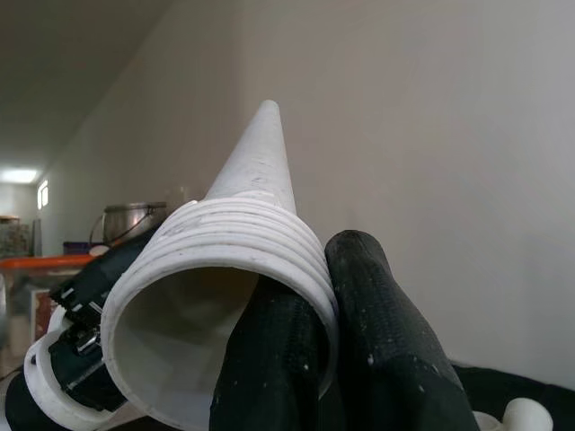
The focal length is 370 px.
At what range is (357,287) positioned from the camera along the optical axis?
0.067 m

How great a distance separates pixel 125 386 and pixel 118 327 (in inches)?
0.56

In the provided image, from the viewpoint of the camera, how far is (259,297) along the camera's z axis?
0.065 meters

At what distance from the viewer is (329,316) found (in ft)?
0.218

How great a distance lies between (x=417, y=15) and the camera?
2.788 feet

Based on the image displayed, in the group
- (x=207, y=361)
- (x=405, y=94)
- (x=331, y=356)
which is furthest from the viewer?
(x=405, y=94)

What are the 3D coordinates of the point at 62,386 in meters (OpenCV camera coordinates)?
(-0.139, 0.106, 0.226)

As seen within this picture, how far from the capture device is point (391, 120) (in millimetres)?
888

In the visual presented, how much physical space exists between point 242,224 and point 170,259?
15 mm

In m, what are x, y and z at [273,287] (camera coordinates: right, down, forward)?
(-0.003, 0.013, 0.065)

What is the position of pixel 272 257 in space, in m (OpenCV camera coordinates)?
(-0.003, 0.008, 0.067)

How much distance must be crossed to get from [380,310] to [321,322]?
1.2 cm

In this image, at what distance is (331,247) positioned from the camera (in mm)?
87

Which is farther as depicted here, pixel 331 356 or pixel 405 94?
pixel 405 94

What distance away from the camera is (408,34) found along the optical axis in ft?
2.830

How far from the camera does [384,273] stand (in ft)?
0.232

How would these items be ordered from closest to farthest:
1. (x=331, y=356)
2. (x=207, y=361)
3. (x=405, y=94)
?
1. (x=331, y=356)
2. (x=207, y=361)
3. (x=405, y=94)

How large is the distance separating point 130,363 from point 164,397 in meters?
0.011

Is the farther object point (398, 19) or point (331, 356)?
point (398, 19)

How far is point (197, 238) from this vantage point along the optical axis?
0.224 ft

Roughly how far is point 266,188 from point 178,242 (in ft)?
0.140
